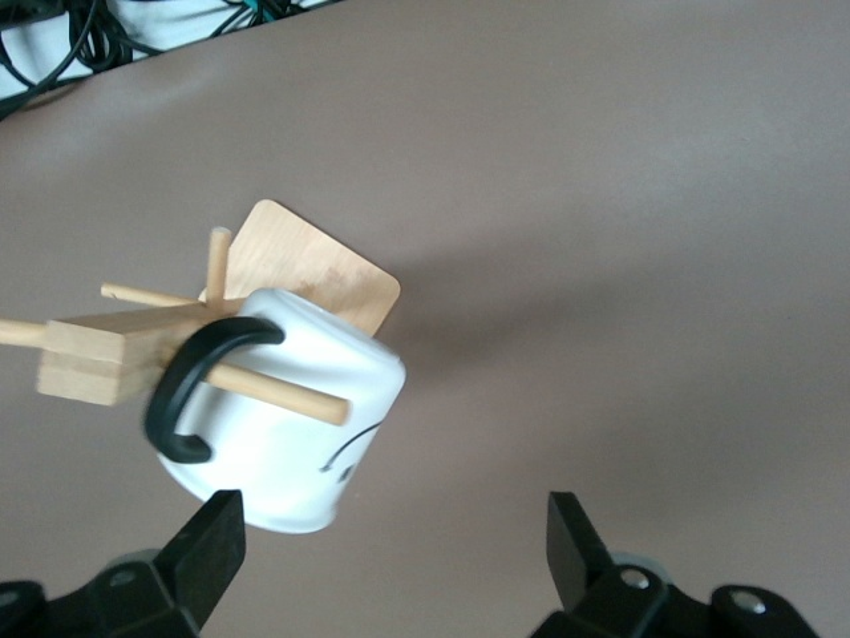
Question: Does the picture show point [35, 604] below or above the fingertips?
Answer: below

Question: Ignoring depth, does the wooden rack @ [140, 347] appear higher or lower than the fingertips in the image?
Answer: higher

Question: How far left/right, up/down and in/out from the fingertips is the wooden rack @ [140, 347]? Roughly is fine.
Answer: left 97 mm; up 51 mm; forward 29 mm

